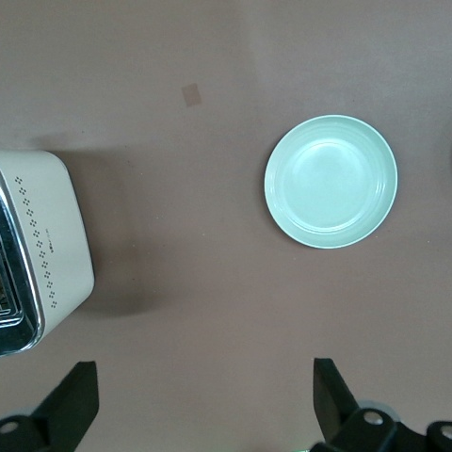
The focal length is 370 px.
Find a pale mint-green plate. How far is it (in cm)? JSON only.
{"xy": [331, 171], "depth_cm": 56.3}
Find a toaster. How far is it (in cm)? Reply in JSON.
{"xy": [5, 207], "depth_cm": 40.3}
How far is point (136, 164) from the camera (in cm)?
57.2
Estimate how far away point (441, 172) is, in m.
0.565
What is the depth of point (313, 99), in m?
0.548
